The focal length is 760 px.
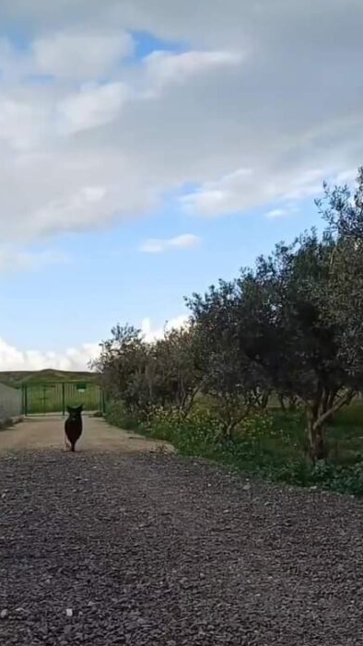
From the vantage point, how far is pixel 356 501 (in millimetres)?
7332

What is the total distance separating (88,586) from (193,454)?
9.65 meters

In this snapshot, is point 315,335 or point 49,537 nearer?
point 49,537

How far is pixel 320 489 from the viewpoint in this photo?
821 cm

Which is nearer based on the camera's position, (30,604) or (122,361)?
(30,604)

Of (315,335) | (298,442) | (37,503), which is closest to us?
(37,503)

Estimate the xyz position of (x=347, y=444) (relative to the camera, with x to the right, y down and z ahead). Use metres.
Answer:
(3.11, 2.28, 14.16)

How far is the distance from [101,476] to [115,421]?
791 inches

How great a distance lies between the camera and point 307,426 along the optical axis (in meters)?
13.6

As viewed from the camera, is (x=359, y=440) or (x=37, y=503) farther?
(x=359, y=440)

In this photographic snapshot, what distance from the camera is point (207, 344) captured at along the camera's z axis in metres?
13.6

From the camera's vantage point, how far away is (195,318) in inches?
546

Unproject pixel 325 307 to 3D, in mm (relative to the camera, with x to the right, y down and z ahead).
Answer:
(1794, -191, 9468)

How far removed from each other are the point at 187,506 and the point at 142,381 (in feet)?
62.4

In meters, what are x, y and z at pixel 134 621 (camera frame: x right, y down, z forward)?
(-0.19, 1.19, 2.98)

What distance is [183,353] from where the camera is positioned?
21928mm

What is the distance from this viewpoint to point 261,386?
13.0 metres

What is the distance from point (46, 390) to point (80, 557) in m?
44.4

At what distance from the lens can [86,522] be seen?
5243 mm

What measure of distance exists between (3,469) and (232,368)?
479cm

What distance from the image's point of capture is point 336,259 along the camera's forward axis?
8.84 meters

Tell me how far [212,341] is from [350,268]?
5.32m

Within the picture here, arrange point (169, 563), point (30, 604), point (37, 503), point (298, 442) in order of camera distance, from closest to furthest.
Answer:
point (30, 604)
point (169, 563)
point (37, 503)
point (298, 442)
